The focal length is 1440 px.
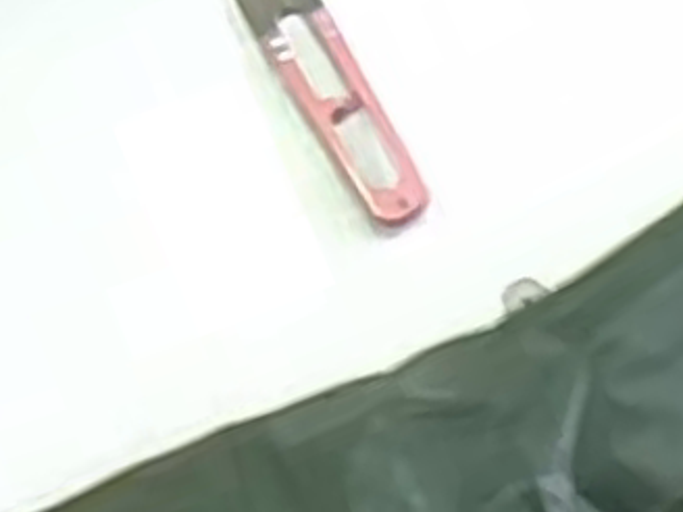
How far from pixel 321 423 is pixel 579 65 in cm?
14.2

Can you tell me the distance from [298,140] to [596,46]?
92 mm

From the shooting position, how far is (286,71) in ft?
1.40

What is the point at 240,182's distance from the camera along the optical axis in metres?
0.42

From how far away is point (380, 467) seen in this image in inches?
12.96

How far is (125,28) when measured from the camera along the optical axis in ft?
1.43

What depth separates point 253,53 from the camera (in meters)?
0.43

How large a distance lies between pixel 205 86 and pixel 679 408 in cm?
17.7

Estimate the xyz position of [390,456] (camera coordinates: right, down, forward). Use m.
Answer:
(0.011, 0.046, 0.330)

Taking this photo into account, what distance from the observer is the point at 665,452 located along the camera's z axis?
12.80 inches

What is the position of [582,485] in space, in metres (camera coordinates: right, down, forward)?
(0.054, 0.052, 0.326)

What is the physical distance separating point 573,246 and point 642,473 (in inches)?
4.11

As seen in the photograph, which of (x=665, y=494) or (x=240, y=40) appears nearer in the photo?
(x=665, y=494)

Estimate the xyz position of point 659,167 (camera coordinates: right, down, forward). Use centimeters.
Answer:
(9.3, -2.6, 41.7)

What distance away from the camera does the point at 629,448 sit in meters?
0.33

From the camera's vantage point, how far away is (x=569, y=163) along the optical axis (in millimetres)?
417

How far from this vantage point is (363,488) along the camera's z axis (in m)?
0.33

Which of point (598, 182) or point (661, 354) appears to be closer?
point (661, 354)

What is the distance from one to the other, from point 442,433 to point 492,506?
2.0cm

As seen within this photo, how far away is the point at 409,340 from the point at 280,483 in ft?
0.28
